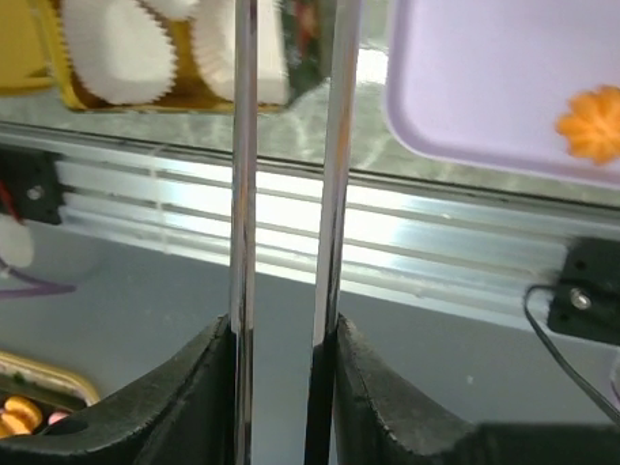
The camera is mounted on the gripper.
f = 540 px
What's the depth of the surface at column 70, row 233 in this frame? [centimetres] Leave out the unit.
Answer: 49.7
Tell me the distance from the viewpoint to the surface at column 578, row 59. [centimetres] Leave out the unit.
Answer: 28.4
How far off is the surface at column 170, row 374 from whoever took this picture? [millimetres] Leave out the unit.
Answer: 98
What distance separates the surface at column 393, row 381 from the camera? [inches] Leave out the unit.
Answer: 3.8
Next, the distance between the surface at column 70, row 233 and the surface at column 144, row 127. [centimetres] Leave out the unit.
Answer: 15.4
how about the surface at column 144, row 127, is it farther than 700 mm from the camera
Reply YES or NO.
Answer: NO
